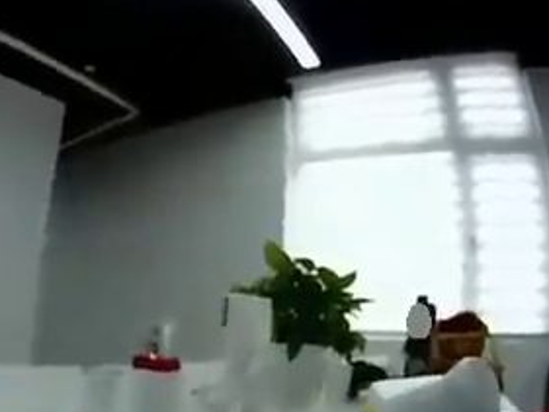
* **point (157, 248) compared to the potted plant located at (307, 301), nearer:** the potted plant located at (307, 301)
* **point (151, 168) distance from the potted plant located at (307, 301):** 8.8 feet
* **camera-to-point (151, 168) distance:** 11.1 feet
* **true distance point (421, 147) to point (170, 239):** 6.3 feet
* **camera range to point (276, 231):** 9.1 feet
